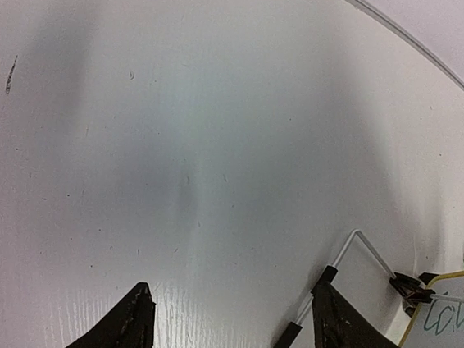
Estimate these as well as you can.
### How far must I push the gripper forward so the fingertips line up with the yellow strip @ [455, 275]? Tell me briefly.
The along-axis distance from the fingertips to the yellow strip @ [455, 275] works out to 0.076 m.

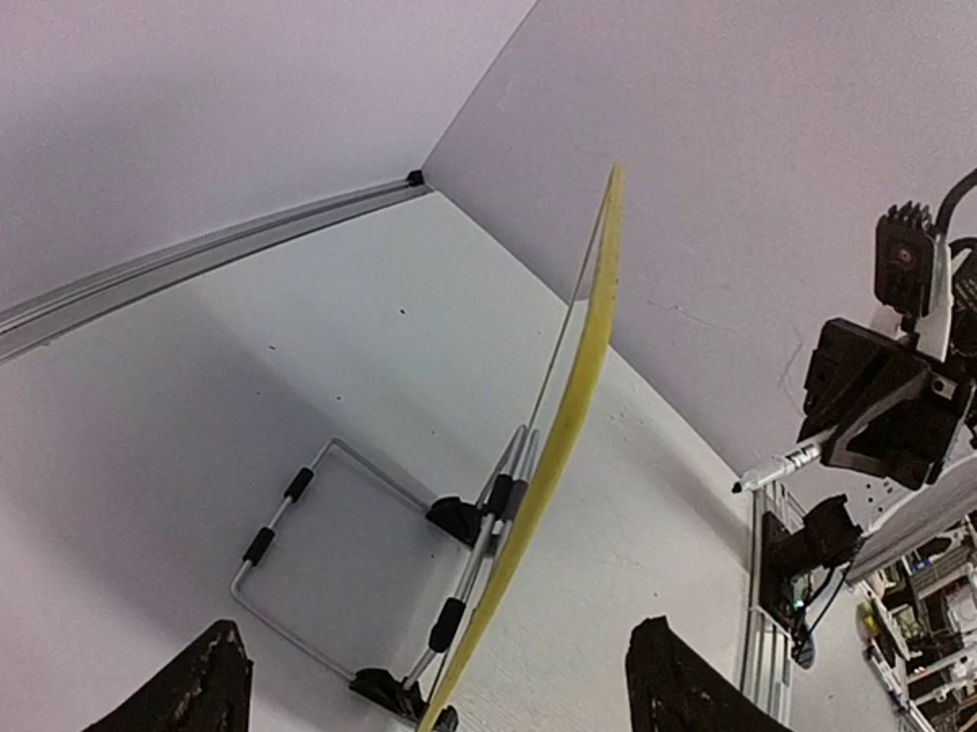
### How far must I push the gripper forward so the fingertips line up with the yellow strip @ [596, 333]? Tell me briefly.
The along-axis distance from the fingertips to the yellow strip @ [596, 333] works out to 0.060 m.

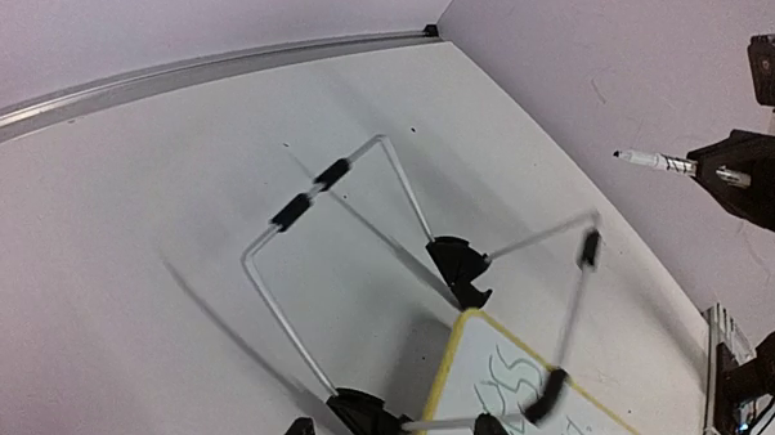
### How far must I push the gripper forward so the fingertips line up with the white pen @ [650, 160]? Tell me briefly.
The along-axis distance from the fingertips to the white pen @ [650, 160] works out to 0.177 m.

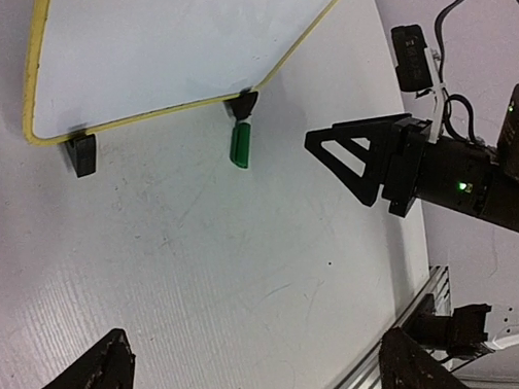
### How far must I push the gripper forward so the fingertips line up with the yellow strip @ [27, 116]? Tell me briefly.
The along-axis distance from the fingertips to the yellow strip @ [27, 116] works out to 0.084 m.

